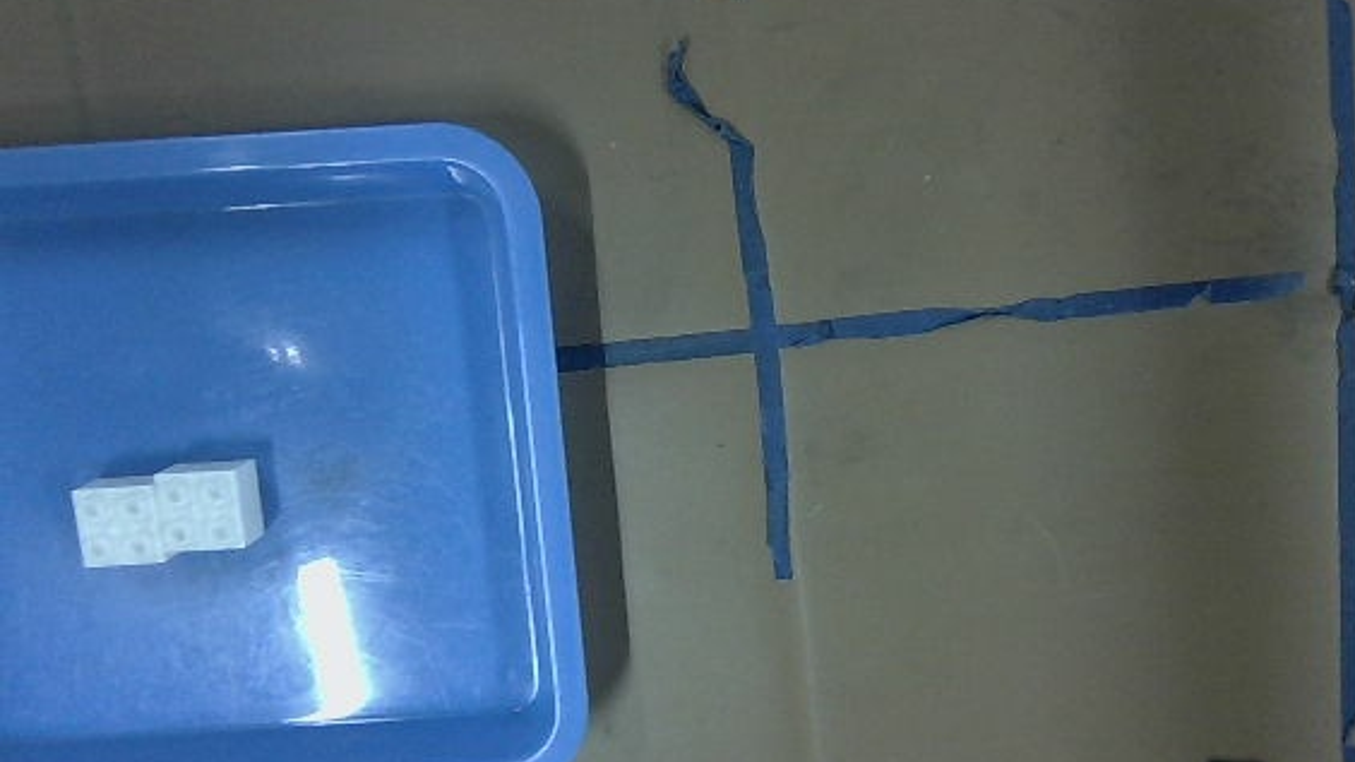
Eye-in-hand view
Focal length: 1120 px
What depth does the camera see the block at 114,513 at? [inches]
17.2 in

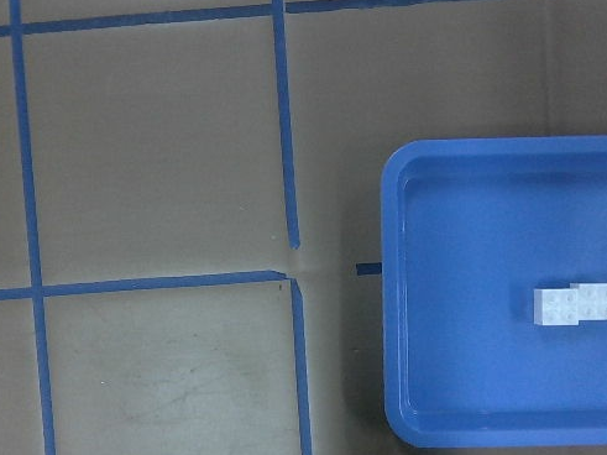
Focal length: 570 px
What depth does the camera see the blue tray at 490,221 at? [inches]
20.5 in

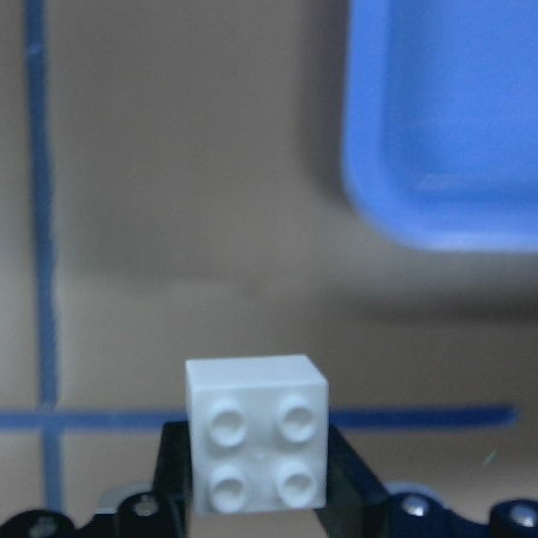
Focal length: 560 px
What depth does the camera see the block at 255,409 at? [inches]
5.5 in

